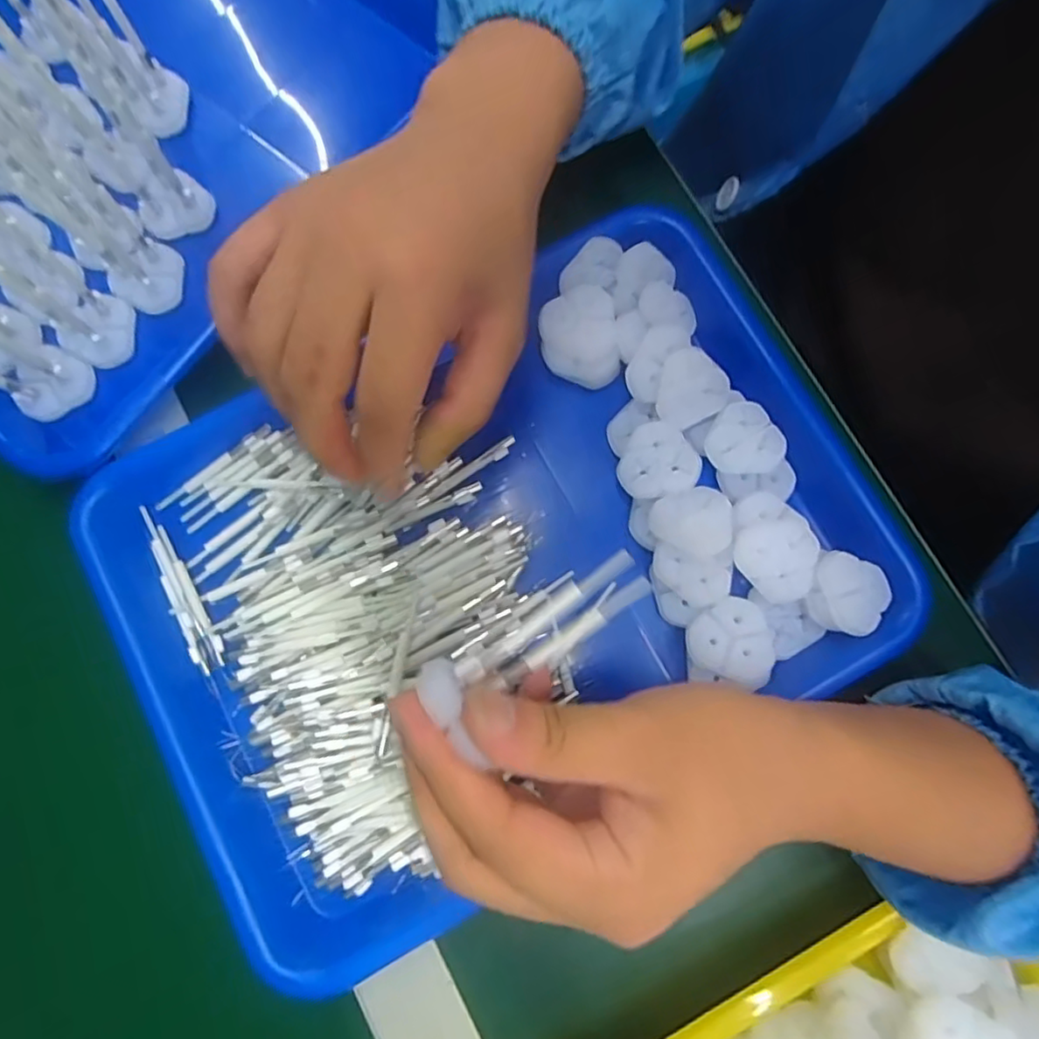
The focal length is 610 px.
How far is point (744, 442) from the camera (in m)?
0.294
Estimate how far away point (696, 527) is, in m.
0.280
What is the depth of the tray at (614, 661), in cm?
29.1
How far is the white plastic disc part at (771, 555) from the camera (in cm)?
28.0
